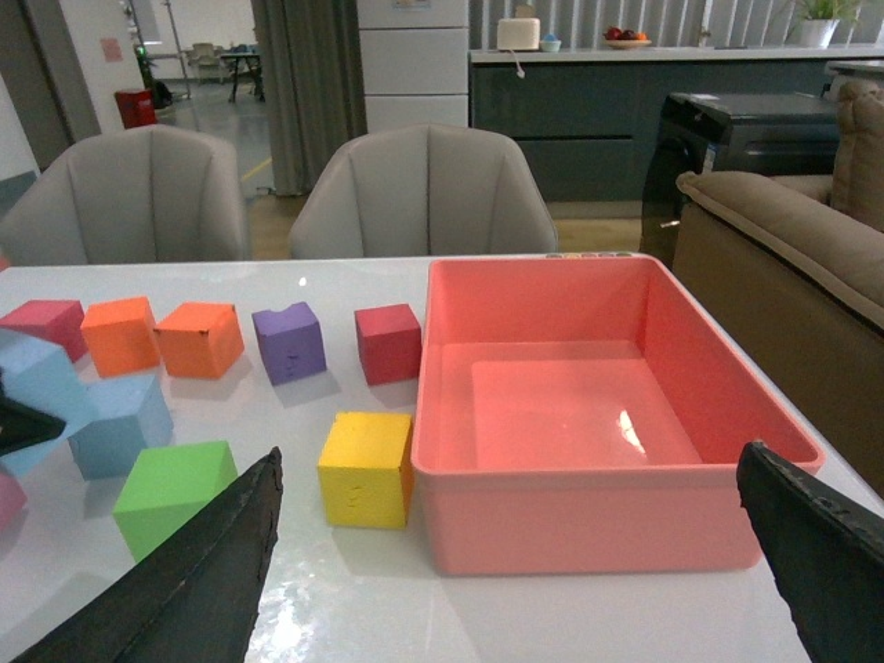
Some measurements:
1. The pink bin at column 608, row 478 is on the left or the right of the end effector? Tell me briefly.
My answer: right.
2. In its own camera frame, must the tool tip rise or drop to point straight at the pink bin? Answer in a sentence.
That's a move down.
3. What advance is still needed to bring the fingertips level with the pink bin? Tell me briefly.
6 inches forward.
